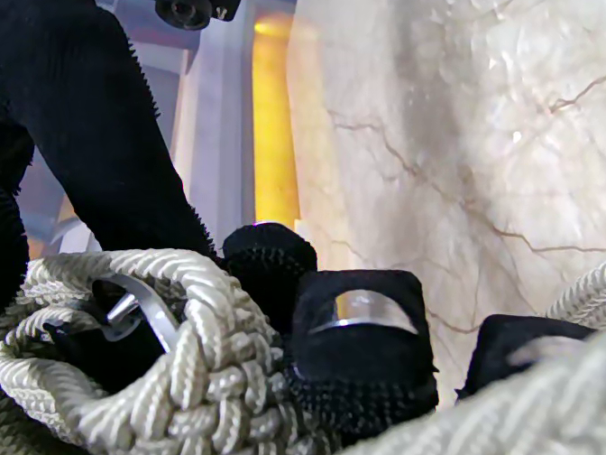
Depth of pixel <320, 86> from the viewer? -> About 61.7 centimetres
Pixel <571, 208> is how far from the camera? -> About 20.6 centimetres
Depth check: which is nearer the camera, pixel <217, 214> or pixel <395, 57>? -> Pixel <395, 57>
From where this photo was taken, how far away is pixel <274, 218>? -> About 64.0 centimetres
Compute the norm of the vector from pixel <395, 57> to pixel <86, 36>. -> About 33.1 centimetres
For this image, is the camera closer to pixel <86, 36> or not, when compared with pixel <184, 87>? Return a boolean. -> True
